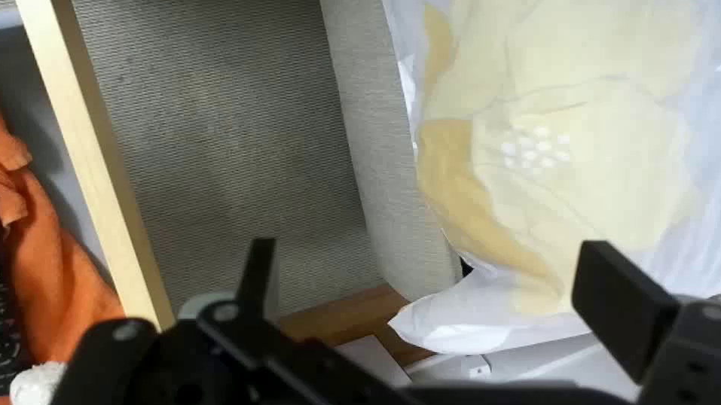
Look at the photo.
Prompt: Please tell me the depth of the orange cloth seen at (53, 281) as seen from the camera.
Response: about 54.3 cm

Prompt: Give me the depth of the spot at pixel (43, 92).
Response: about 53.2 cm

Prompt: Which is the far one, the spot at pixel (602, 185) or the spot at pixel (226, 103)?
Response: the spot at pixel (226, 103)

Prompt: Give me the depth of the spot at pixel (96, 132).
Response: about 38.3 cm

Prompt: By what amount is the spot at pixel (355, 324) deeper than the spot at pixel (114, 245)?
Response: about 89.7 cm

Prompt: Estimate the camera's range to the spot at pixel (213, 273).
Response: about 118.2 cm

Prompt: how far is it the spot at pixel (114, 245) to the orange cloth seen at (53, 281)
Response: about 18.4 cm

